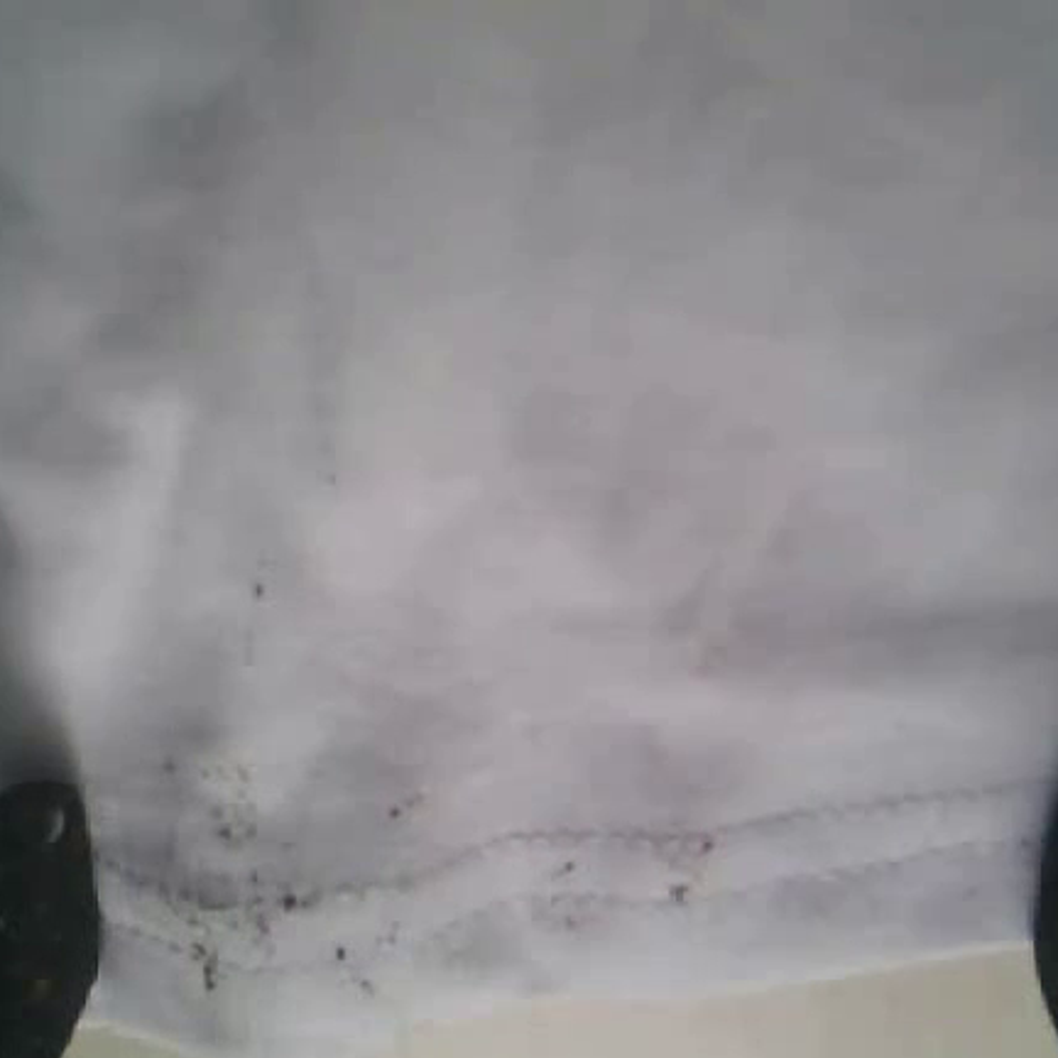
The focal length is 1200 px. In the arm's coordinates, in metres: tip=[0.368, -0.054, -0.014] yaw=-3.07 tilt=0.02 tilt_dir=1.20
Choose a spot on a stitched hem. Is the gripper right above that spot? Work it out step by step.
Stitched hem: pixel (576, 900)
Spot straight below the gripper: (562, 864)
Gap right in the image ≈ 0.002 m
Gap up in the image ≈ -0.002 m
Image right, in the arm's axes = (cos(yaw), sin(yaw)) = (cos(-3.07), sin(-3.07)) = (-0.997, -0.072)
Image up, in the arm's axes = (-sin(yaw), cos(yaw)) = (0.072, -0.997)
Move = gap right × image right + gap up × image up = 0.002 × (-0.997, -0.072) + (-0.002) × (0.072, -0.997) = (-0.002, 0.002) m
New position = tip + move = (0.368, -0.054) + (-0.002, 0.002) = (0.366, -0.052) m
Length of the move = √((-0.002)² + 0.002²) = 0.003 m
Lined up (within 0.02 m)? 0.003 < 0.02, so yes
